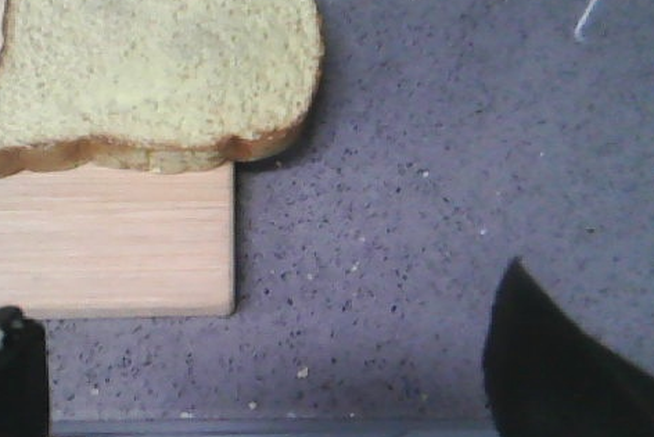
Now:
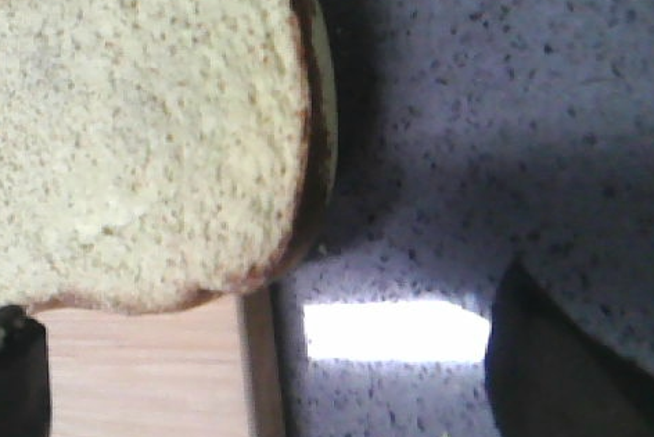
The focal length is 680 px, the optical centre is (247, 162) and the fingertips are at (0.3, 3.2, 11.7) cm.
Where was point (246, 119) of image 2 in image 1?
[281, 54]
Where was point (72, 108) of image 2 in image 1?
[132, 27]
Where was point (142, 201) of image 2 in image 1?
[188, 86]
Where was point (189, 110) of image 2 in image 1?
[239, 43]
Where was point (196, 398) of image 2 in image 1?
[180, 233]
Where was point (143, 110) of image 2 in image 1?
[201, 37]
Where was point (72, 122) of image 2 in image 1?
[130, 34]
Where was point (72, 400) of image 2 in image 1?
[38, 244]
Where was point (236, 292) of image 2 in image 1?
[255, 146]
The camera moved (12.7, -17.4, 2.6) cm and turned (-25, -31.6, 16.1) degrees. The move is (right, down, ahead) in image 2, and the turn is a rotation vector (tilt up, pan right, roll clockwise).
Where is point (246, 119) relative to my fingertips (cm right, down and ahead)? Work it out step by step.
Match in image 1: (281, 54)
Lens distortion: small
With the camera's turn undone = (281, 54) rotated by (25, 31.6, -16.1) degrees = (668, -448)
Parallax in y = -448 - 119 = -567 px
Pixels from centre = -448 - 162 = -610 px
Depth = (focal length * move down - pixels from centre * move ahead) / parallax = (680 * (-17.4) - (-610) * 2.6) / (-567) = (-11832 - (-1586)) / (-567) = -10246 / (-567) = 18.1 cm
Right of the camera = (x - centre x) * depth / focal length = (246 - 247) * 18.1 / 680 = 0.0 cm
Down from the camera = (y - centre y) * depth / focal length = (119 - 162) * 18.1 / 680 = -1.1 cm
Offset = (right, down, depth) - fingertips = (0.0, -1.1, 18.1) - (0.3, 3.2, 11.7) = (-0.3, -4.3, 6.4) cm
Would the fingertips close on that exact spot? no
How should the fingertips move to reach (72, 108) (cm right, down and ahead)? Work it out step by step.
Match in image 1: (132, 27)
Lens distortion: small
With the camera's turn undone = (132, 27) rotated by (25, 31.6, -16.1) degrees = (444, -368)
Parallax in y = -368 - 108 = -476 px
Pixels from centre = -368 - 162 = -530 px
Depth = (focal length * move down - pixels from centre * move ahead) / parallax = (680 * (-17.4) - (-530) * 2.6) / (-476) = (-11832 - (-1378)) / (-476) = -10454 / (-476) = 22.0 cm
Right of the camera = (x - centre x) * depth / focal length = (72 - 247) * 22.0 / 680 = -5.7 cm
Down from the camera = (y - centre y) * depth / focal length = (108 - 162) * 22.0 / 680 = -1.7 cm
Offset = (right, down, depth) - fingertips = (-5.7, -1.7, 22.0) - (0.3, 3.2, 11.7) = (-6.0, -4.9, 10.3) cm
Would the fingertips close on that exact spot? no
